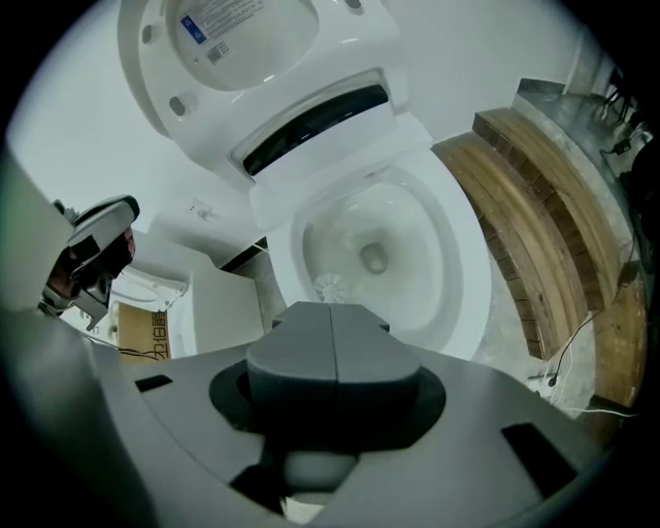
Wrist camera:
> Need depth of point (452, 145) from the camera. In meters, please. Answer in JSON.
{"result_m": 0.531}
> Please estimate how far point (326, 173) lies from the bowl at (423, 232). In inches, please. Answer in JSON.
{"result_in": 9.8}
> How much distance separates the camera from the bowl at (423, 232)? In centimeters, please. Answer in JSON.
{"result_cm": 32.7}
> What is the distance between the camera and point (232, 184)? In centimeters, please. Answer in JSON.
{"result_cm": 27.1}
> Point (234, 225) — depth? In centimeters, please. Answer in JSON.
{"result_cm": 65.0}
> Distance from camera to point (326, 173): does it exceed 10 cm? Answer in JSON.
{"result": true}
